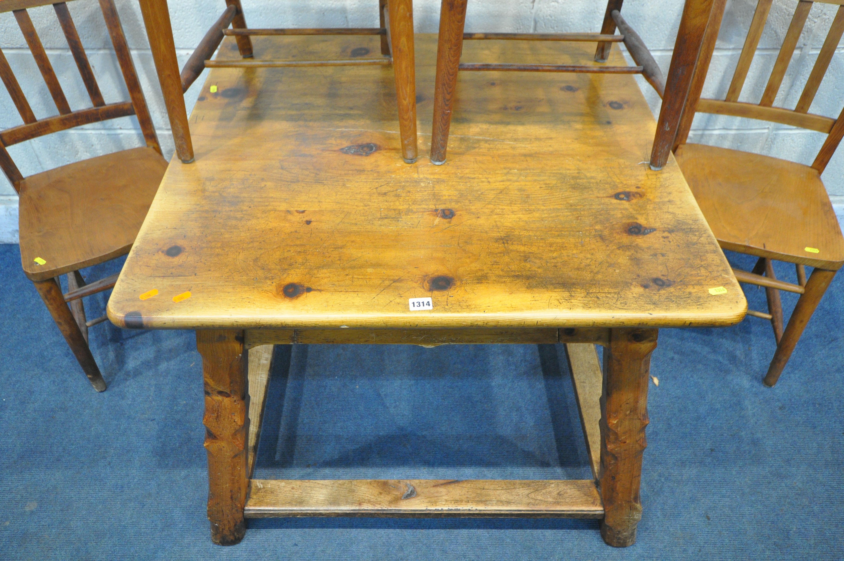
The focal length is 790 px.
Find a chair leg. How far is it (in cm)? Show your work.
Position in the image: (798, 322)
Opposite edges: (766, 385), (825, 270)
Size in pixels = √((825 − 766)² + (385 − 270)²) = 129 px
True size ≈ 31.3 cm
Distance from the camera = focal length × true size / size in pixels = 790 × 31.3 / 129 = 191.7 cm
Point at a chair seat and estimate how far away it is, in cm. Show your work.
Position in the image: (86, 210)
Opposite edges: (20, 256), (162, 158)
Size in pixels = √((162 − 20)² + (256 − 158)²) = 173 px
True size ≈ 41.4 cm
Distance from the camera = focal length × true size / size in pixels = 790 × 41.4 / 173 = 189.1 cm
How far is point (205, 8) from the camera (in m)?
2.17
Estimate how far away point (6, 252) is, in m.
2.54
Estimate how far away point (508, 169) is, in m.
1.59
